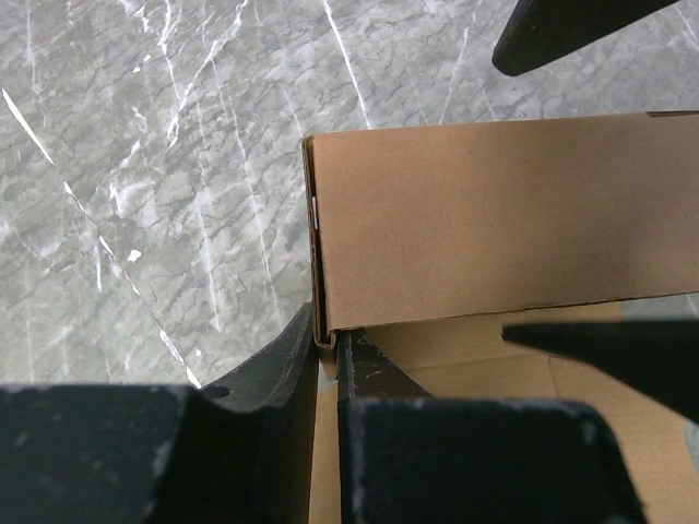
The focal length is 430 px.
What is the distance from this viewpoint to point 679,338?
6.3 cm

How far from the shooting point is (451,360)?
0.674 feet

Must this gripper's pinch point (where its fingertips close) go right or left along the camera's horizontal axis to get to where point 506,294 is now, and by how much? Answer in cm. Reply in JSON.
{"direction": "right", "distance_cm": 4.6}

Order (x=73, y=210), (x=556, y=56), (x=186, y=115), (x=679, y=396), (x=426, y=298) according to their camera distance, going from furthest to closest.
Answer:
(x=186, y=115) > (x=73, y=210) > (x=556, y=56) > (x=426, y=298) > (x=679, y=396)

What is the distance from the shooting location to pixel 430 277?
0.357 feet

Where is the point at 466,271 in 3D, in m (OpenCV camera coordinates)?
(0.030, 0.002, 0.110)

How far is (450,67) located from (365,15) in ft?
0.22

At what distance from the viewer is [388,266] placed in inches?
4.32

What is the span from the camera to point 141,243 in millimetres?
217

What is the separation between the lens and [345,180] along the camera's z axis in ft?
0.39

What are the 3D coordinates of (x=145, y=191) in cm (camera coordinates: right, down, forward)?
(-10.8, -3.9, 22.7)

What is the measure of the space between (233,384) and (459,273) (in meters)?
0.06

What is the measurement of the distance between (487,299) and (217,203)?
16.3 centimetres

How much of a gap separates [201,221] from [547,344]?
0.589 feet

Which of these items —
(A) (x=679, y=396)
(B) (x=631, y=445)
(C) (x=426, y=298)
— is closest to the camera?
(A) (x=679, y=396)

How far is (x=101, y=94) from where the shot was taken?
0.812 feet

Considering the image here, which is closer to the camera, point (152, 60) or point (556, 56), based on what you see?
point (556, 56)

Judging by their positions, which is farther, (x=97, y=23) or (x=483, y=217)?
(x=97, y=23)

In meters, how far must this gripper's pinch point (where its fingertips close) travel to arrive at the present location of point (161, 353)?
0.10

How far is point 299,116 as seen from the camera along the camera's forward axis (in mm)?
247

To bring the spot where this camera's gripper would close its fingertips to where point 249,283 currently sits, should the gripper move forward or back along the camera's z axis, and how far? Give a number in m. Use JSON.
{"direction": "forward", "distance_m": 0.063}

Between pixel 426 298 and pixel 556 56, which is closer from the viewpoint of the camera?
pixel 426 298

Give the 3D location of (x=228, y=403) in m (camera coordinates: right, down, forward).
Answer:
(-0.019, 0.022, 0.067)

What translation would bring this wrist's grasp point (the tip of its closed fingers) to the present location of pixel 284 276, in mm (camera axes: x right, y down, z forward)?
(-26, -12, 64)

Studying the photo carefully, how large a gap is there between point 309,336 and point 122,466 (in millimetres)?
83

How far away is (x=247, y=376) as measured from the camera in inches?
3.32
